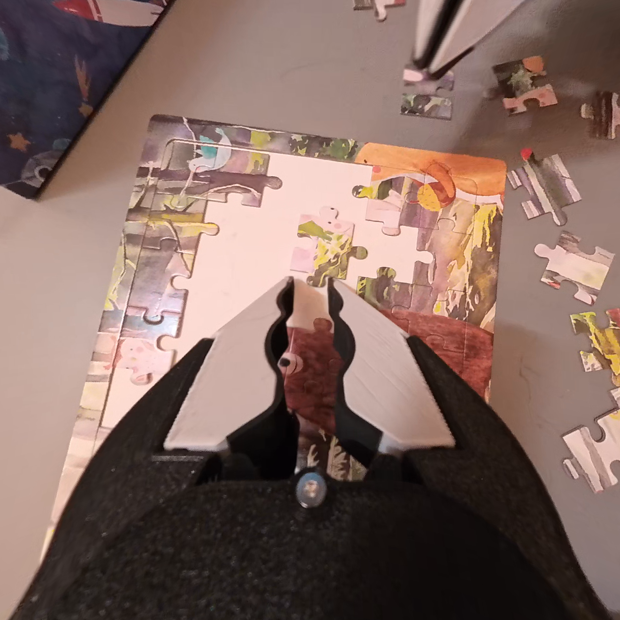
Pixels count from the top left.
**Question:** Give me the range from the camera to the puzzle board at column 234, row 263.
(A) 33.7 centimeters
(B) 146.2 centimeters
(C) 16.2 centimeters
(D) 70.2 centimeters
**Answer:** C

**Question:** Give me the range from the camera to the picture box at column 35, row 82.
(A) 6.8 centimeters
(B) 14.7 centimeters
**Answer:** B

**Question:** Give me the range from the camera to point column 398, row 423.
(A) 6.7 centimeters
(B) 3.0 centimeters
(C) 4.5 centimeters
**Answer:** A

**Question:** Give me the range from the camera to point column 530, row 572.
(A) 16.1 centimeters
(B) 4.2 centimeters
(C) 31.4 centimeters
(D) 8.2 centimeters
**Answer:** B

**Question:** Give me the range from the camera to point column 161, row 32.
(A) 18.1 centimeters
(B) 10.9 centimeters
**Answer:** A

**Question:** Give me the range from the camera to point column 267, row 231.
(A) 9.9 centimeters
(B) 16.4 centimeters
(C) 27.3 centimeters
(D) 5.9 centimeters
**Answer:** B

